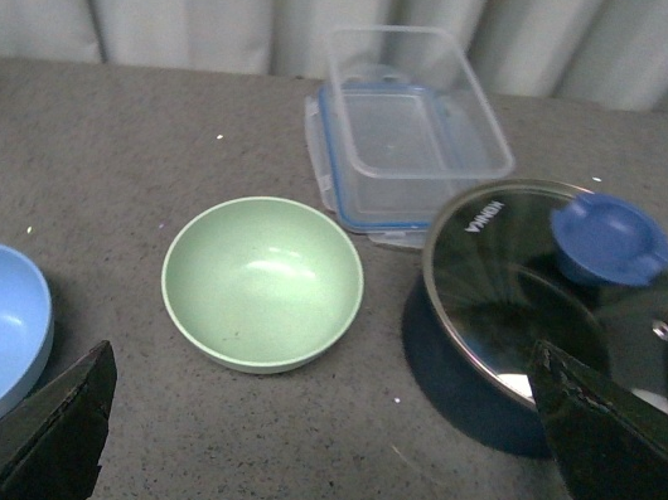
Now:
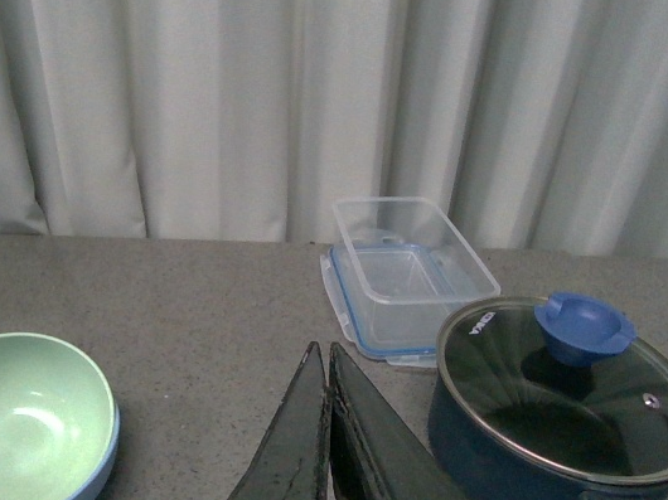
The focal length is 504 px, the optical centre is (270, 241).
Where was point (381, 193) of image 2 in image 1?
[389, 16]
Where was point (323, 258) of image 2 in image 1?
[309, 101]
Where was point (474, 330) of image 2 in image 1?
[473, 227]
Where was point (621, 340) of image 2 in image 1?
[648, 265]
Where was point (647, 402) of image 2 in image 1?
[656, 330]
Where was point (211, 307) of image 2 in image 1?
[174, 159]
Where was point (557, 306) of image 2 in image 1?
[581, 212]
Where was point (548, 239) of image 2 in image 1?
[580, 86]
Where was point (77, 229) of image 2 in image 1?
[18, 50]
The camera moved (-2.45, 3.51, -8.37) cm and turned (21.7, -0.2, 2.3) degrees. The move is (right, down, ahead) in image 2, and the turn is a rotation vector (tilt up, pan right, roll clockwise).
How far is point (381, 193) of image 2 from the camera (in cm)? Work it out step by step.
Same point in image 1: (389, 16)
Lens distortion: small
Corrected for the turn = (389, 16) rotated by (-21.7, 0.2, -2.3) degrees = (376, 216)
Parallax in y = 216 - 193 = 23 px
Pixels from centre = 216 - 241 = -25 px
Depth = (focal length * move down - pixels from centre * move ahead) / parallax = (504 * 3.51 - (-25) * (-8.37)) / 23 = (1769.04 - 209.25) / 23 = 1559.79 / 23 = 67.8 cm
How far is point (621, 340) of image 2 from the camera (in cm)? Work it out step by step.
Same point in image 1: (648, 265)
Lens distortion: small
Corrected for the turn = (648, 265) rotated by (-21.7, 0.2, -2.3) degrees = (690, 453)
Parallax in y = 453 - 340 = 113 px
Pixels from centre = 453 - 241 = 212 px
Depth = (focal length * move down - pixels from centre * move ahead) / parallax = (504 * 3.51 - 212 * (-8.37)) / 113 = (1769.04 - (-1774.44)) / 113 = 3543.48 / 113 = 31.4 cm
